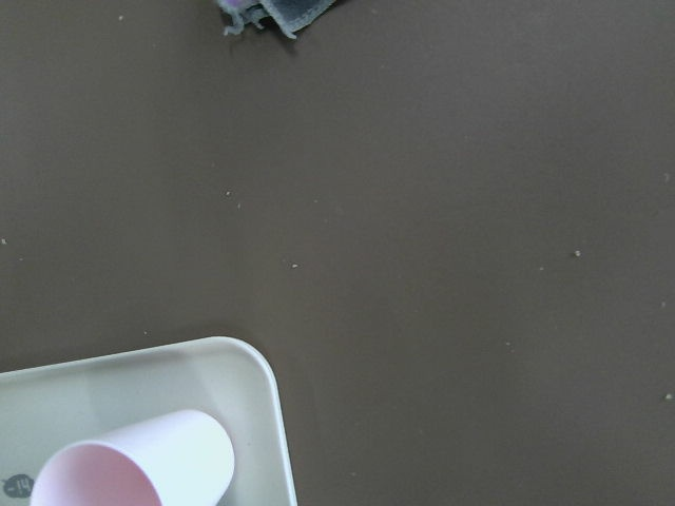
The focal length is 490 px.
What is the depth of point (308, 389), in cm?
28.1
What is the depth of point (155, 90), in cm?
30.7
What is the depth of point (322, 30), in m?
0.281
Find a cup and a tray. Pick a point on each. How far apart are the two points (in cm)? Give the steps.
Cup: at (172, 459), depth ≈ 24.8 cm
Tray: at (59, 405), depth ≈ 32.0 cm
Difference across the image ≈ 9.9 cm
Depth difference = 32.0 - 24.8 = 7.2 cm
Straight-line distance = sqrt(difference across the image^2 + depth difference^2) = sqrt(9.9^2 + 7.2^2) = 12.2 cm
